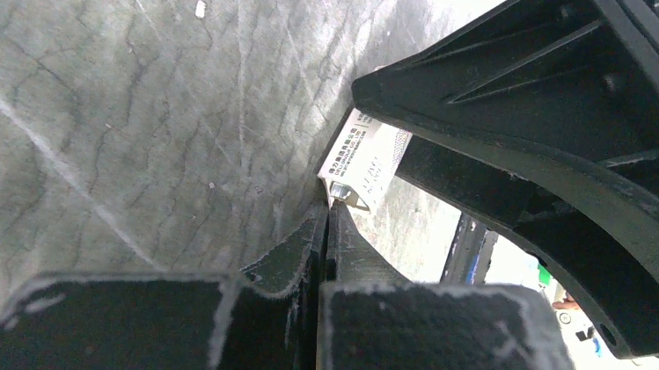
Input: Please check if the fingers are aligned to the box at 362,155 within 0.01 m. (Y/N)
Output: N
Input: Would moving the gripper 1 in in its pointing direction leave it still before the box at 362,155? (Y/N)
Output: N
